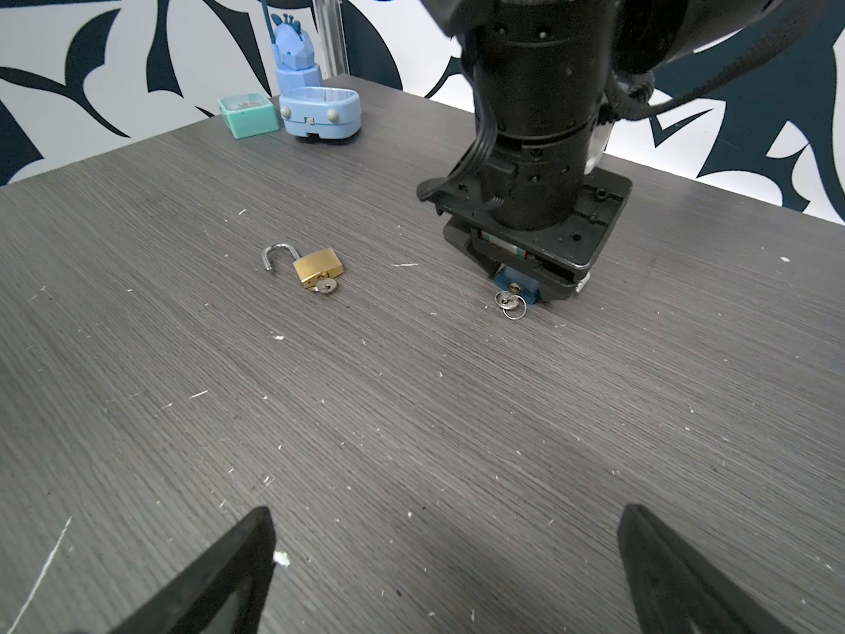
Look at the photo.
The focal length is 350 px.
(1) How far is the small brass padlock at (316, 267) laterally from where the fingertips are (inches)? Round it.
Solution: Close to 4 inches to the left.
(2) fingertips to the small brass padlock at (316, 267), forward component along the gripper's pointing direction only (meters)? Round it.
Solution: Something like 0.22 meters.
